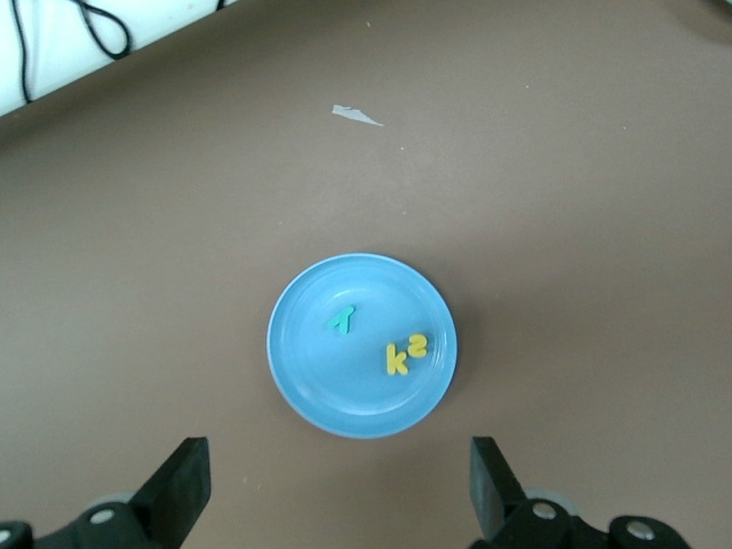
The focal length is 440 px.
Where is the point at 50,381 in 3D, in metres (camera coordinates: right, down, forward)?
(-0.380, 0.121, 0.523)

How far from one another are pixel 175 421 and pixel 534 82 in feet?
1.763

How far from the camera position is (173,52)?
18.10 inches

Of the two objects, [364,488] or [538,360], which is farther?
[364,488]

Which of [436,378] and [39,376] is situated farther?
[39,376]

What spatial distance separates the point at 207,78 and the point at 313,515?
0.502 m

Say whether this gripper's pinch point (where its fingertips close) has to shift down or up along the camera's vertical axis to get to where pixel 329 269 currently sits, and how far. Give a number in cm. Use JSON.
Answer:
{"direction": "up", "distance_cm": 7.3}

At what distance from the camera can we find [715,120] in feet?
1.395

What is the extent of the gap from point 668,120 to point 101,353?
0.657 metres

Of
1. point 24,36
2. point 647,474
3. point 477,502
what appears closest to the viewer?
point 477,502

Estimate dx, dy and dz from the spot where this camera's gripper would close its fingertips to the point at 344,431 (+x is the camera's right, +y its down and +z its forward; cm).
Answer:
(-1.6, 10.2, 31.2)

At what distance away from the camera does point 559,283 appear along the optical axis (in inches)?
18.02

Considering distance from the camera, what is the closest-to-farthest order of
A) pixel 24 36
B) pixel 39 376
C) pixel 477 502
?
pixel 477 502 < pixel 24 36 < pixel 39 376

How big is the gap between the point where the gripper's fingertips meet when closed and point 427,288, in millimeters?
297

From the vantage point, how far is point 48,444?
535mm

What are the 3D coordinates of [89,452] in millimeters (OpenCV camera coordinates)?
(-339, 209, 532)

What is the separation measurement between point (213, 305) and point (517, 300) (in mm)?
330

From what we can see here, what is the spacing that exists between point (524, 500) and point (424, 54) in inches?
16.95

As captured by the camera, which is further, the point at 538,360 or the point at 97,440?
the point at 97,440

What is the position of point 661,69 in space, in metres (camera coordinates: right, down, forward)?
(0.281, -0.203, 0.423)

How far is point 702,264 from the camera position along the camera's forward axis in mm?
444

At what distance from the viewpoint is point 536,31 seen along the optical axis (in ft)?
1.403

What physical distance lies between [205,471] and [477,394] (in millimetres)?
381

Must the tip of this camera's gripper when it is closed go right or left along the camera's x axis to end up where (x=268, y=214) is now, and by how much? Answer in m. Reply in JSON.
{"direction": "left", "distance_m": 0.098}

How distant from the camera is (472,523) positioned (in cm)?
50.2

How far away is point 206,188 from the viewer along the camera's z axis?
0.475 meters

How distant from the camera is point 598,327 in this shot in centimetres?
46.1
